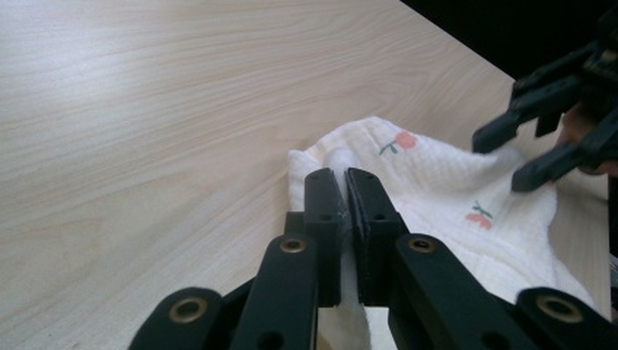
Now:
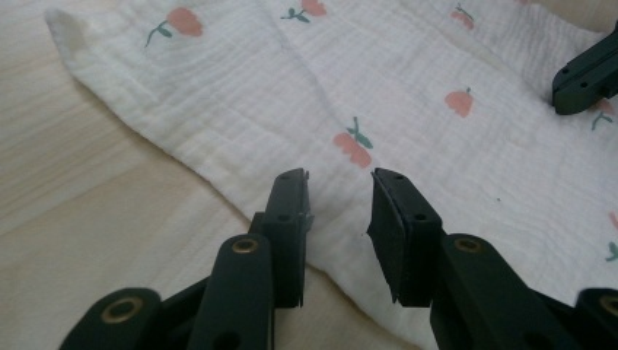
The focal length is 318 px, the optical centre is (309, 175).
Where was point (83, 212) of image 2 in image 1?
[142, 194]
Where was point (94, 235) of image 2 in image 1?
[147, 209]
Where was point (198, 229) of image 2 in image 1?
[214, 217]
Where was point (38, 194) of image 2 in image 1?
[115, 179]
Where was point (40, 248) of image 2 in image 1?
[113, 211]
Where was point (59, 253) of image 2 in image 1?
[125, 216]
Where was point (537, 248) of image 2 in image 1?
hidden
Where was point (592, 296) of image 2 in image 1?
on the gripper
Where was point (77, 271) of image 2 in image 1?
[135, 229]
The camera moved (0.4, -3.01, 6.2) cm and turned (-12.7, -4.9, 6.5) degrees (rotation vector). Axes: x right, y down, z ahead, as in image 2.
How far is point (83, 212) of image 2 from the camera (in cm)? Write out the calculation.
Match in image 1: (142, 194)
Lens distortion: small
Corrected for the turn = (142, 194) rotated by (12.7, 4.9, -6.5) degrees = (174, 141)
Shift in x = 174 - 83 = 91 px
Pixels from centre = 174 - 309 = -135 px
Depth = (focal length * move right - pixels from centre * move ahead) / shift = (318 * 0.4 - (-135) * 6.2) / 91 = (127.2 - (-837)) / 91 = 964.2 / 91 = 10.6 cm
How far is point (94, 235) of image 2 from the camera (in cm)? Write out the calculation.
Match in image 1: (147, 209)
Lens distortion: small
Corrected for the turn = (147, 209) rotated by (12.7, 4.9, -6.5) degrees = (181, 154)
Shift in x = 181 - 94 = 87 px
Pixels from centre = 181 - 309 = -128 px
Depth = (focal length * move right - pixels from centre * move ahead) / shift = (318 * 0.4 - (-128) * 6.2) / 87 = (127.2 - (-793.6)) / 87 = 920.8 / 87 = 10.6 cm
